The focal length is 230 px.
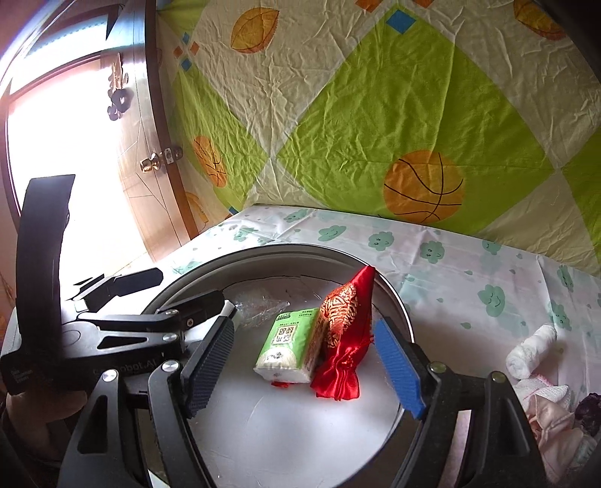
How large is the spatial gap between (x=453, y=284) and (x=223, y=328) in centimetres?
28.8

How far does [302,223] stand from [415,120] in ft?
0.98

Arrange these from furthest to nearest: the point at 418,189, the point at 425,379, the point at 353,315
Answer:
the point at 418,189 → the point at 353,315 → the point at 425,379

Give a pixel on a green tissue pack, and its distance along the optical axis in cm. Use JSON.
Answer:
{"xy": [287, 345], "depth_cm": 18.1}

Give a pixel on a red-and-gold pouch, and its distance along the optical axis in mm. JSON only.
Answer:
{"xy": [344, 334], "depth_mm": 176}

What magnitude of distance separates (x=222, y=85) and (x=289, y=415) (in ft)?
2.04

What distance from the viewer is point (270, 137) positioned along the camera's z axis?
43.9 cm

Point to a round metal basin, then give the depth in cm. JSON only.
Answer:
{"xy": [391, 289], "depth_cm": 18.0}

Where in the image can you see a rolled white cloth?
(532, 351)

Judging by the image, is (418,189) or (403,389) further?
(418,189)

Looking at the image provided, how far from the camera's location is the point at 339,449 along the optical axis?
12.7 centimetres

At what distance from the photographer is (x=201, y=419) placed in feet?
0.52

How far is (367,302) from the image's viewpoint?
186mm

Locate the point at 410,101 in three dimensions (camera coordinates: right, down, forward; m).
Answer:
(0.161, -0.236, 0.259)

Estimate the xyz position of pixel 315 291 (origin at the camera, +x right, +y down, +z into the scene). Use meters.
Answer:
(0.015, 0.041, 0.279)

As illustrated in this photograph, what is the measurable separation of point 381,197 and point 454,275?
195mm

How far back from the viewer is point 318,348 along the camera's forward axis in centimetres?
19.0

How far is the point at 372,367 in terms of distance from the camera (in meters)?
0.18

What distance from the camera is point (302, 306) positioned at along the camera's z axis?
0.877 ft

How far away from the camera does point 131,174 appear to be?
2.710 ft

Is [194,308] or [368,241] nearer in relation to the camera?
[194,308]
